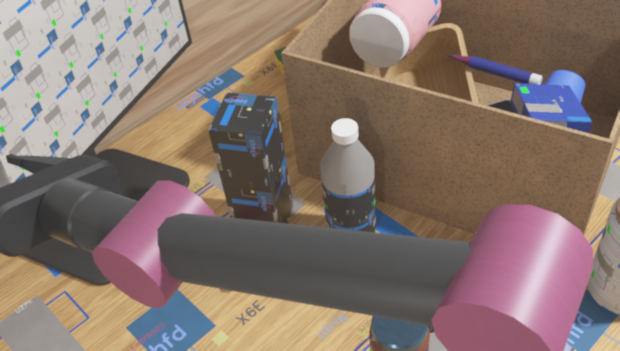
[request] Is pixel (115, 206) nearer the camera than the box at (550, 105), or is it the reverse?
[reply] pixel (115, 206)
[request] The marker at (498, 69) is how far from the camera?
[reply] 93.5 cm
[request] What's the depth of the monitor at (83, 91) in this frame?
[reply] 89.7 cm
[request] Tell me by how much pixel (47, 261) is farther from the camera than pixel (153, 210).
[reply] 46.0 cm
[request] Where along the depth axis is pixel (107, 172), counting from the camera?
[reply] 60.5 cm
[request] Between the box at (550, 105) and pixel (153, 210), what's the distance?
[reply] 52.9 cm
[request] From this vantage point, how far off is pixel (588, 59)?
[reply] 101.6 cm
